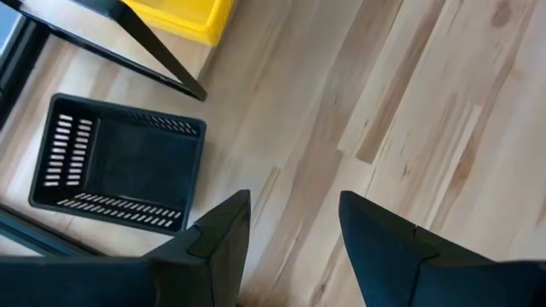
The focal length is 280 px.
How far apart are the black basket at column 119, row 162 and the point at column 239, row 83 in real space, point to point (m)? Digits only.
0.17
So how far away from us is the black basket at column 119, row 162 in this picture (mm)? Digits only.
318
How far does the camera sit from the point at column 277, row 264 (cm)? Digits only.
31
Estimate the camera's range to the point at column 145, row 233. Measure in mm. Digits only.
315
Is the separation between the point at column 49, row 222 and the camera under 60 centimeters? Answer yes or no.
Yes.
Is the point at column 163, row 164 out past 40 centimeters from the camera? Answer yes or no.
No.
